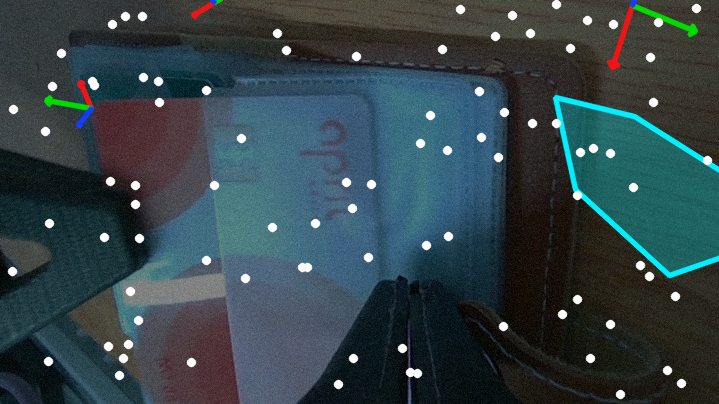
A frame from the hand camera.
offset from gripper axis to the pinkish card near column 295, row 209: 2.1 centimetres to the left / 1.7 centimetres up
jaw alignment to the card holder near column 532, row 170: 2.0 centimetres to the right / 3.0 centimetres up
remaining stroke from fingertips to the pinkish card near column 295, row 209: 0.7 centimetres
